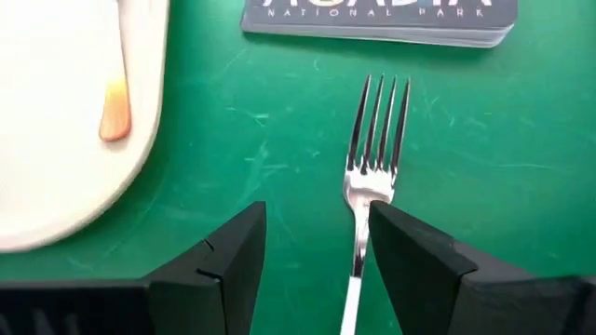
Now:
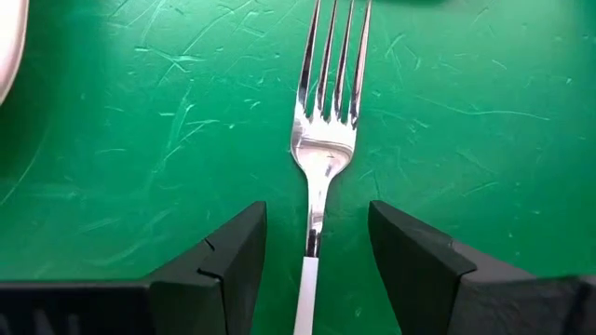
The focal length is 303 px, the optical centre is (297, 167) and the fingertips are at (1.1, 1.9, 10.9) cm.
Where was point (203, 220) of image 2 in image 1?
[275, 241]
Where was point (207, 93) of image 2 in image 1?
[279, 143]
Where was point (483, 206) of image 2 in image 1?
[503, 245]
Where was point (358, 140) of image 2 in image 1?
[397, 186]
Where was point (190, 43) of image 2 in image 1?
[267, 103]
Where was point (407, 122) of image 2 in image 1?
[440, 172]
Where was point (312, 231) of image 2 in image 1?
[357, 256]
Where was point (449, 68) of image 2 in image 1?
[479, 126]
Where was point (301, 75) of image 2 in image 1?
[352, 135]
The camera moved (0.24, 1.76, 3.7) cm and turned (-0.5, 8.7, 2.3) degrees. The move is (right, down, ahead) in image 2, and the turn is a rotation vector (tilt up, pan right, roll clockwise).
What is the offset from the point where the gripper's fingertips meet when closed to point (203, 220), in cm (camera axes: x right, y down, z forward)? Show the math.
In image 1: (275, 241)
Lens distortion: small
With the camera's turn undone = (275, 241) rotated by (0.5, -8.7, -2.3) degrees = (231, 242)
Shift in x = 231 − 203 = 28 px
Pixels from centre = 231 − 297 = -66 px
Depth = (focal length × move right − pixels from centre × move ahead) ÷ shift = (303 × 0.24 − (-66) × 3.7) ÷ 28 = (72.72 − (-244.2)) ÷ 28 = 316.92 ÷ 28 = 11.3 cm
Right of the camera = (x − centre x) × depth ÷ focal length = (203 − 297) × 11.3 ÷ 303 = -3.5 cm
Down from the camera = (y − centre y) × depth ÷ focal length = (220 − 167) × 11.3 ÷ 303 = 2.0 cm
From the fingertips = (right, down, depth) − fingertips = (-3.5, 2.0, 11.3) − (1.1, 1.9, 10.9) = (-4.6, 0.1, 0.4) cm
Is that point where the fingertips would close? maybe
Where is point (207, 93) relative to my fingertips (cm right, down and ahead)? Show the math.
In image 1: (279, 143)
Lens distortion: small
With the camera's turn undone = (279, 143) rotated by (0.5, -8.7, -2.3) degrees = (231, 141)
Shift in y = 141 − 93 = 48 px
Pixels from centre = 141 − 167 = -26 px
Depth = (focal length × move down − pixels from centre × move ahead) ÷ shift = (303 × 1.76 − (-26) × 3.7) ÷ 48 = (533.28 − (-96.2)) ÷ 48 = 629.48 ÷ 48 = 13.1 cm
Right of the camera = (x − centre x) × depth ÷ focal length = (207 − 297) × 13.1 ÷ 303 = -3.9 cm
Down from the camera = (y − centre y) × depth ÷ focal length = (93 − 167) × 13.1 ÷ 303 = -3.2 cm
From the fingertips = (right, down, depth) − fingertips = (-3.9, -3.2, 13.1) − (1.1, 1.9, 10.9) = (-5.0, -5.1, 2.2) cm
Is that point where the fingertips would close? no
